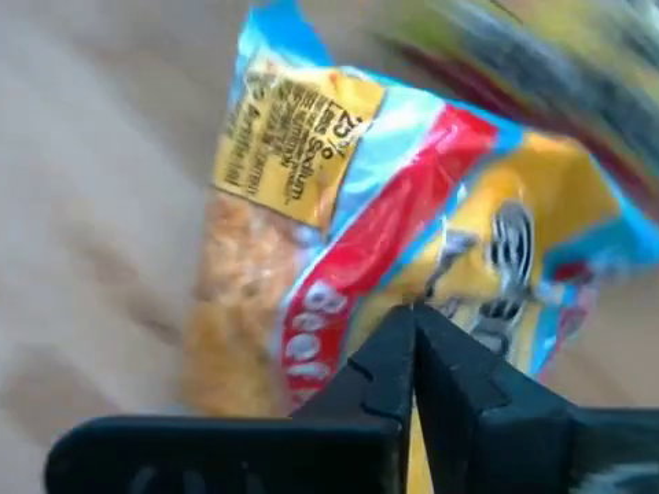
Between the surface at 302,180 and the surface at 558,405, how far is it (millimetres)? roughly 75 millimetres
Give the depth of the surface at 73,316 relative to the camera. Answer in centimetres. roughly 18.0 centimetres
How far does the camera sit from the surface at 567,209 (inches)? roughly 4.3 inches
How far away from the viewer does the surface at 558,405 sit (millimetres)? roughly 59 millimetres
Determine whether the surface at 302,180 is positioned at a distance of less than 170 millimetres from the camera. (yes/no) yes
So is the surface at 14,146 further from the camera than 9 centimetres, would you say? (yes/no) yes
